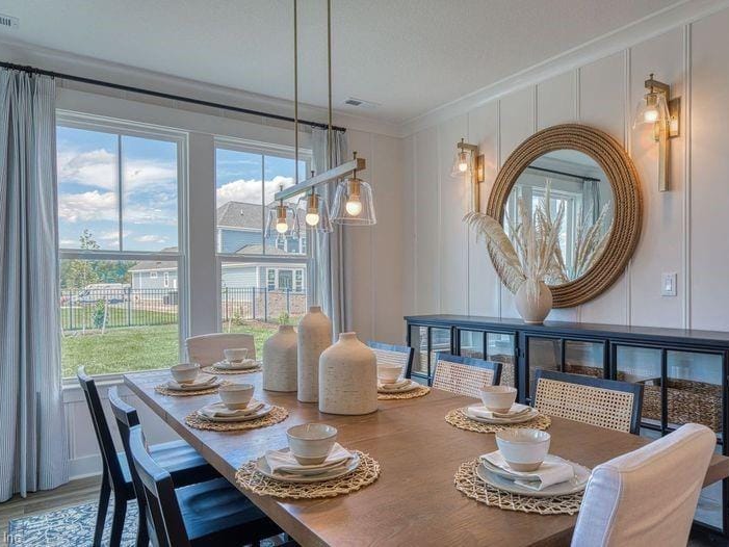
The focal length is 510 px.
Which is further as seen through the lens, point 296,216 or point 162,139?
point 162,139

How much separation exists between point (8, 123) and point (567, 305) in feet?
12.0

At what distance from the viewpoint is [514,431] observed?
128cm

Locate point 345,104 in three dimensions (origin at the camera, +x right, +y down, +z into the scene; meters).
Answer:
(-0.15, -1.41, 4.31)

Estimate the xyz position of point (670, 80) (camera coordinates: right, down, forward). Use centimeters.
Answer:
(170, -107, 281)

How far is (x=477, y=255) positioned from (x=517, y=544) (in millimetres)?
3255

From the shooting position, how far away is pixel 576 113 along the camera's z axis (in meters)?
3.32

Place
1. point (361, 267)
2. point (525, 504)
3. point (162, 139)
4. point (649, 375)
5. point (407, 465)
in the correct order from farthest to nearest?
point (361, 267) → point (162, 139) → point (649, 375) → point (407, 465) → point (525, 504)

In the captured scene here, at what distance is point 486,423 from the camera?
5.60ft

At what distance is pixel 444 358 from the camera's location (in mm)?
2617

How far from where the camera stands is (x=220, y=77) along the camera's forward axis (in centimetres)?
376

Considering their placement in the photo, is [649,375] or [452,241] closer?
[649,375]

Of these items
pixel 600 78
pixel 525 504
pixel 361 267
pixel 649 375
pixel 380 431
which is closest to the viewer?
pixel 525 504

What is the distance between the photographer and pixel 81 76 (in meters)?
3.48

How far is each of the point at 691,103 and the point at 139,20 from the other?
3.06m

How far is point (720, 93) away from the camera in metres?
2.60

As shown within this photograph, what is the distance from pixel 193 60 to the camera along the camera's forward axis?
346cm

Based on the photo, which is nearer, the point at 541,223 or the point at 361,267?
the point at 541,223

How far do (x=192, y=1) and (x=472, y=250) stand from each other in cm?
257

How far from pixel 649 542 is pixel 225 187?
377 cm

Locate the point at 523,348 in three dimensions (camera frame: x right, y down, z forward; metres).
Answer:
(0.97, 0.46, 3.10)

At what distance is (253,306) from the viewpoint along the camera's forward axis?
418cm

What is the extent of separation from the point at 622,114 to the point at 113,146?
3390mm
